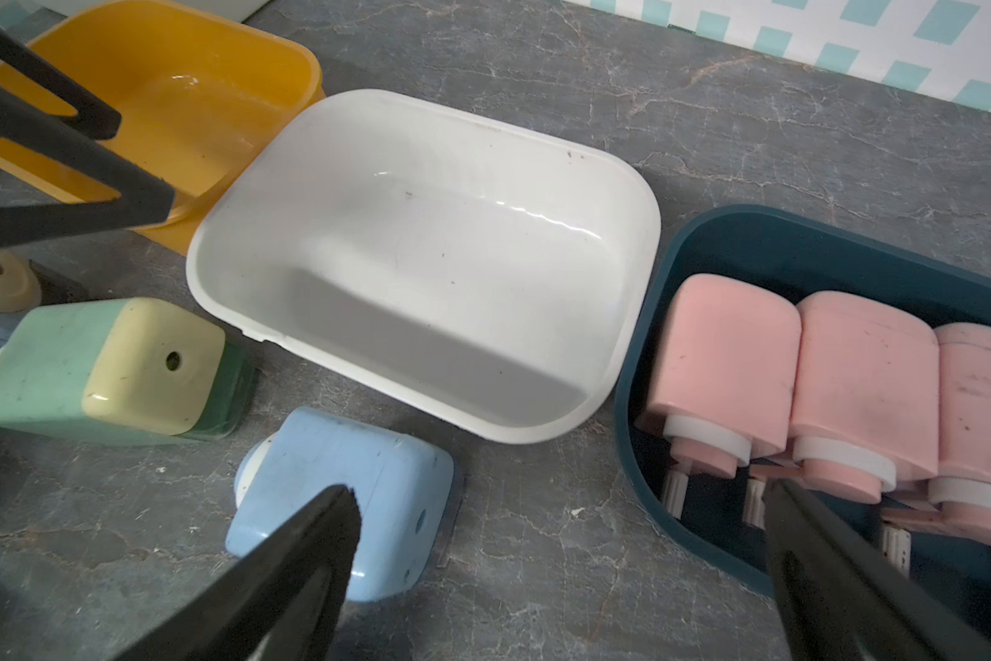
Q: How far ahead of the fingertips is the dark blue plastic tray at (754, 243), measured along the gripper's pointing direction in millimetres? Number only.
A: 163
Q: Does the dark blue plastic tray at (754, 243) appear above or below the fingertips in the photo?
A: above
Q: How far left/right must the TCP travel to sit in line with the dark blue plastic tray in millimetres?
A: right by 115
